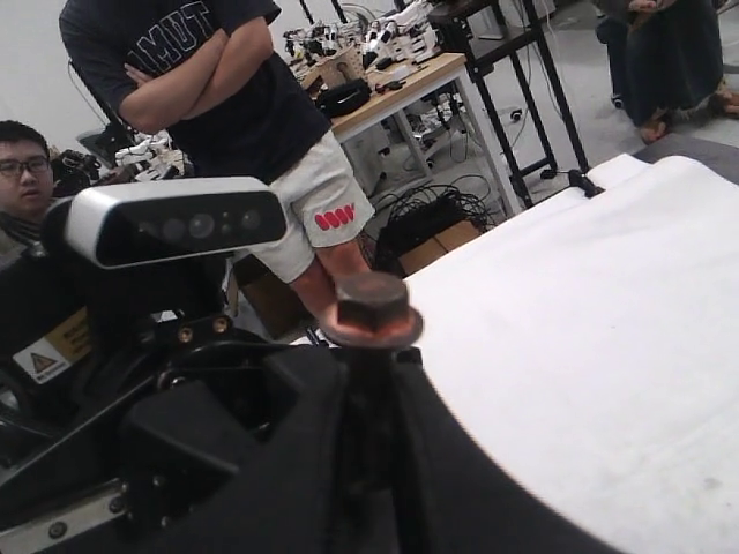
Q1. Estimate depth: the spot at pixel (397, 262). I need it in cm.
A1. Its depth is about 205.6 centimeters.

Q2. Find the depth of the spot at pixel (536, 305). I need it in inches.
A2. That's 23.5 inches.

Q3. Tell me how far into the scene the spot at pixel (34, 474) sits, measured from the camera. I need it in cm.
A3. Depth: 15.9 centimeters.

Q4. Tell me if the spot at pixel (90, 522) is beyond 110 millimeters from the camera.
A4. yep

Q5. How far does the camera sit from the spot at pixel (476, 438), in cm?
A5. Depth: 48.8 centimeters.

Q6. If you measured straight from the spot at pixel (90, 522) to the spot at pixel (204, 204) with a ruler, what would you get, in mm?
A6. roughly 104 millimeters

